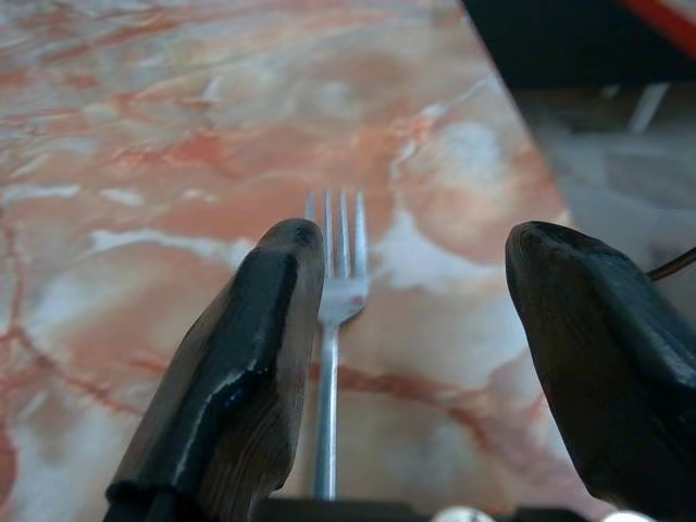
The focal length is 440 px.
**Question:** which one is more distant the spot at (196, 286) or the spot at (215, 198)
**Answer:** The spot at (215, 198) is further.

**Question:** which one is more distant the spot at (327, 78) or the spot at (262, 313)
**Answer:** The spot at (327, 78) is further.

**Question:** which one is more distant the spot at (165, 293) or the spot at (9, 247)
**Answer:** The spot at (9, 247) is further.

